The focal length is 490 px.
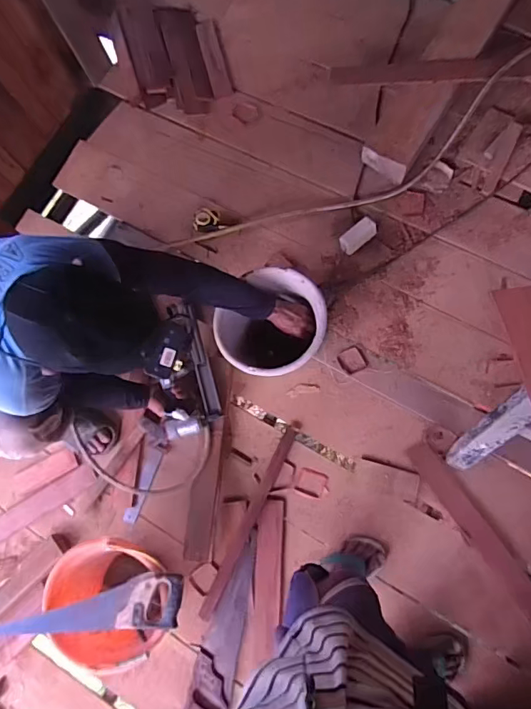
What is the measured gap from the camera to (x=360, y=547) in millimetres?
1216

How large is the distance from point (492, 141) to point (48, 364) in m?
1.278

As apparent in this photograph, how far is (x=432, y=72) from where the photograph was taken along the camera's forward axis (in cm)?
138.4

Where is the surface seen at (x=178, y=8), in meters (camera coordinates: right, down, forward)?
(-0.279, -1.111, 1.573)

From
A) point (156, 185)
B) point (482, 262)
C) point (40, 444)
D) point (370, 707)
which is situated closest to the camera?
point (370, 707)

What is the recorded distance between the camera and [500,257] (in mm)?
1317

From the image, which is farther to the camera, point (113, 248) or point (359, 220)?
point (359, 220)

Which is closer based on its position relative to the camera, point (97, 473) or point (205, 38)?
point (97, 473)

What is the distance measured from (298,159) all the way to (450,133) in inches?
17.17

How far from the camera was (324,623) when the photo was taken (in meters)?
0.449

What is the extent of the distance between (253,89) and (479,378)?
3.605ft

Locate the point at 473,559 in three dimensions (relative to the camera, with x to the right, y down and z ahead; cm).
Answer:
(50.5, 49.8, 118.5)

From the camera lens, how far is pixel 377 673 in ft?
1.371

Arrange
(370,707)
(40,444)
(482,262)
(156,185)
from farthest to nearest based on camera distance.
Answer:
(156,185)
(482,262)
(40,444)
(370,707)

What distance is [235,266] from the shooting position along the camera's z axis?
150.1 cm

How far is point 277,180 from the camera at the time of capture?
150.4 centimetres

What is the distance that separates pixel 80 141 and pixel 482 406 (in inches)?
57.21

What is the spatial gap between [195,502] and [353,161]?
107.3 cm

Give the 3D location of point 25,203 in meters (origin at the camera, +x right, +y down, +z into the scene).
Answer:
(-0.780, -0.491, 1.588)

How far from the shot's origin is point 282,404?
1.358 metres

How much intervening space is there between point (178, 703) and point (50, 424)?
0.760m

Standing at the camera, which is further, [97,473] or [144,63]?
[144,63]

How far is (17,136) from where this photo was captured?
58.40 inches
